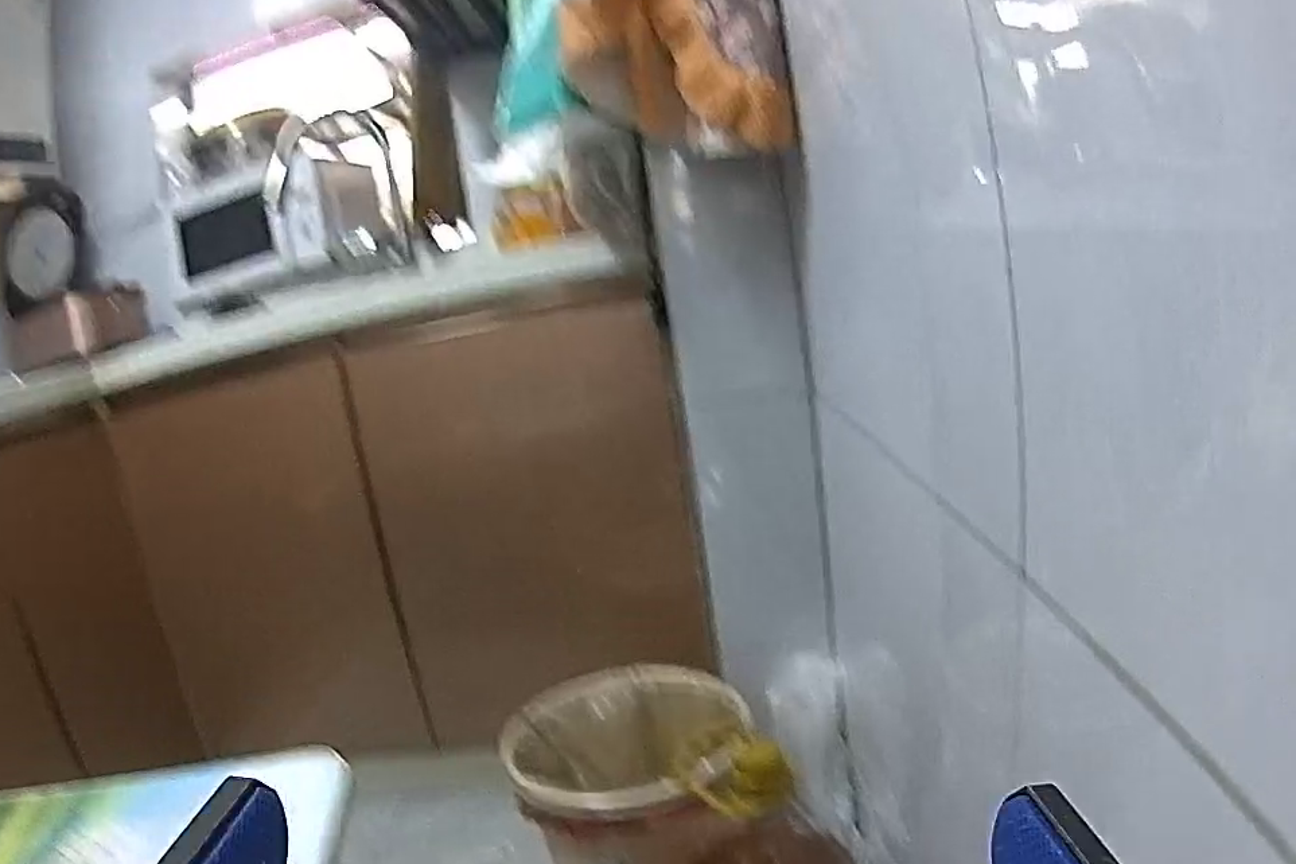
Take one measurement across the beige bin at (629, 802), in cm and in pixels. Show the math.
Real size ~ 21.5 cm
Edges: (517, 792), (728, 828)
Apparent size = sqrt((728 - 517)**2 + (828 - 792)**2) = 214 px
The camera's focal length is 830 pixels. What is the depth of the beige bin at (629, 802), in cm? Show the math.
Depth = focal length * real size / apparent size = 830 * 21.5 / 214 = 83.4 cm
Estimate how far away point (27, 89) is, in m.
1.268
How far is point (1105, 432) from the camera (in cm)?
23.5
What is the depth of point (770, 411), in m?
0.907
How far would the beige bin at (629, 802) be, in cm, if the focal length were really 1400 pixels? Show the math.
Depth = focal length * real size / apparent size = 1400 * 21.5 / 214 = 140.7 cm
